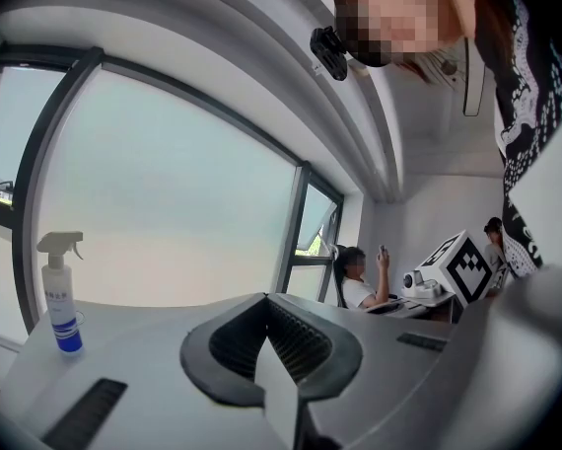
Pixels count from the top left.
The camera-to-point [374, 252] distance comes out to 229 centimetres.
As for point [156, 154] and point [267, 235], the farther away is point [267, 235].
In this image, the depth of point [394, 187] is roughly 170 centimetres.
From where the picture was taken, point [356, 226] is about 169 centimetres away.
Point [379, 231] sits 229 centimetres from the camera.
